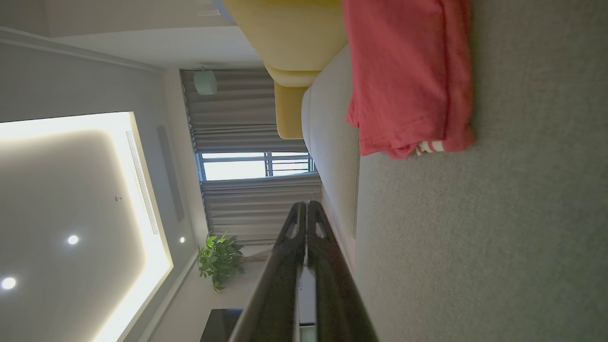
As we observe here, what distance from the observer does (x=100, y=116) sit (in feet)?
6.952

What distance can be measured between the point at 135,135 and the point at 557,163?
10.432 feet

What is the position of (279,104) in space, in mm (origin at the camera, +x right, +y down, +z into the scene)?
(-288, -984, 2706)

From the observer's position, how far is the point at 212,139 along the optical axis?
3713 millimetres

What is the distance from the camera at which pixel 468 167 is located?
14.8cm

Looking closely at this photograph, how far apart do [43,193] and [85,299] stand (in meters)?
0.902

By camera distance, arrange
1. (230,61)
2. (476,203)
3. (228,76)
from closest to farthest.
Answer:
(476,203), (230,61), (228,76)

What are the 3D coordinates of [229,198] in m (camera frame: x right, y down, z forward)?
(-1.309, 0.156, 4.073)

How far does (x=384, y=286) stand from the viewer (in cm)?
28.1

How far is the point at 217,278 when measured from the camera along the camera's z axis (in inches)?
134.87

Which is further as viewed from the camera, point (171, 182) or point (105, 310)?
point (171, 182)

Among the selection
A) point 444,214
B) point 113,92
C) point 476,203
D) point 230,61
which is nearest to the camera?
point 476,203

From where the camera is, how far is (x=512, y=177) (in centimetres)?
12.0

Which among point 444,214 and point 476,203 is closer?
point 476,203

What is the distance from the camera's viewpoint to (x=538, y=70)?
10.4 cm

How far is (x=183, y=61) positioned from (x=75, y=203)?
1.885 m

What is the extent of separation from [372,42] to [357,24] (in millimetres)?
21

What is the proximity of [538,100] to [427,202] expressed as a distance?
0.102 m

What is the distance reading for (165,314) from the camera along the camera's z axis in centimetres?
296.4

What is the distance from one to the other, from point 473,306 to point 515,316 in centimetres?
2.8

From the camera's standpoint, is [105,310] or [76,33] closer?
[76,33]

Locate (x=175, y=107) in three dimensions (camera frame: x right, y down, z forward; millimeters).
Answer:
(-1889, -1201, 3387)

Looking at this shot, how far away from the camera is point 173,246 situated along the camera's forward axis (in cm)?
347.1
